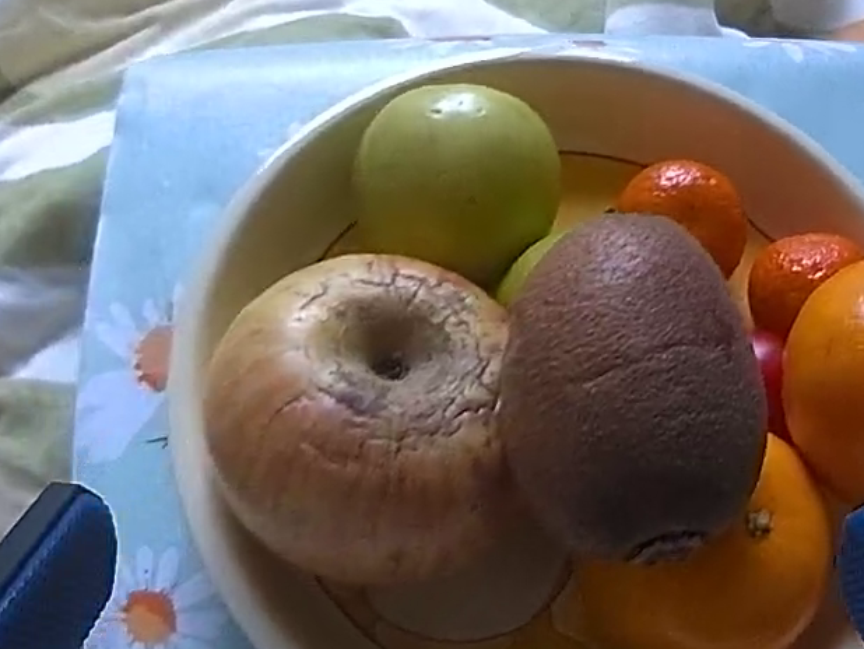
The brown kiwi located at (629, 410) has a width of 4.7 centimetres.
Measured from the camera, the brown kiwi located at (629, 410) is 13.9 centimetres away.
